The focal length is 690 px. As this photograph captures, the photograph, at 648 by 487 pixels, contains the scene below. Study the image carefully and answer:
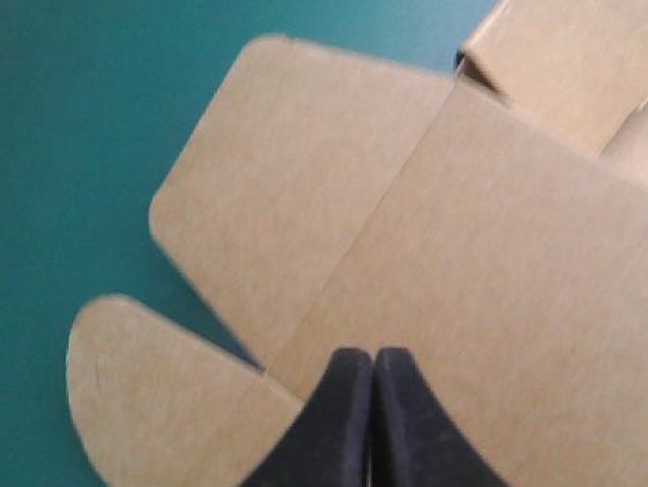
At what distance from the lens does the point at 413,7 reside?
447 mm

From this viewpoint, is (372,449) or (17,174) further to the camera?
(17,174)

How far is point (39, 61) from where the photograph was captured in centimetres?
46.0

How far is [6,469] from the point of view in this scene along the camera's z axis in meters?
0.386

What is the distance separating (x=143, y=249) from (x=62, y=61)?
144 millimetres

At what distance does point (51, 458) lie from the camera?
385mm

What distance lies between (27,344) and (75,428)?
57mm

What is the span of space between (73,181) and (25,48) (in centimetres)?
10.4

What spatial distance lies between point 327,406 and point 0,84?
433mm

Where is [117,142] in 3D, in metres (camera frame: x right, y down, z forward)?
(-0.128, -0.063, 0.437)

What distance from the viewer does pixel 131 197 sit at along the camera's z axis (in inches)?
16.72

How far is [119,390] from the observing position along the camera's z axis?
38.6 cm

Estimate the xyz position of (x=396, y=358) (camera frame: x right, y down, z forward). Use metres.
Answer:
(0.012, 0.019, 0.114)

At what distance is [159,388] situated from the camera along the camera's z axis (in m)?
0.385

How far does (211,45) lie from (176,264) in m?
0.154

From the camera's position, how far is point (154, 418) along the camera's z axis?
1.246ft

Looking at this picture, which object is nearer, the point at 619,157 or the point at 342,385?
the point at 342,385

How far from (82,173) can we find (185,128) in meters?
0.068

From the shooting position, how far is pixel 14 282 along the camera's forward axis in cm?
41.7

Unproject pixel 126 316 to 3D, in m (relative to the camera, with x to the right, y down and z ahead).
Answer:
(-0.109, 0.040, 0.396)
